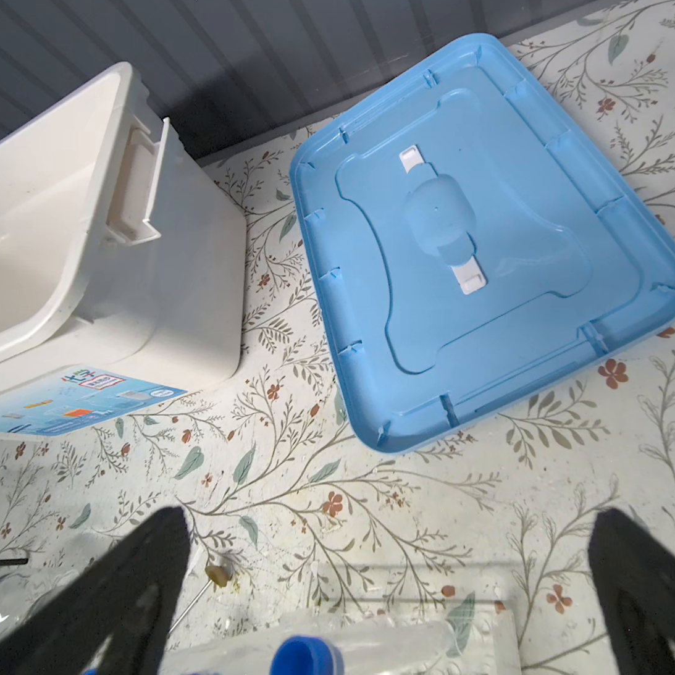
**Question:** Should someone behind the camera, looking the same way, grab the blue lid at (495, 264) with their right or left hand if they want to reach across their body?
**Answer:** Left.

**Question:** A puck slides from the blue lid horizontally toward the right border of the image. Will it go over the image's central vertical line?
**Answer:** No.

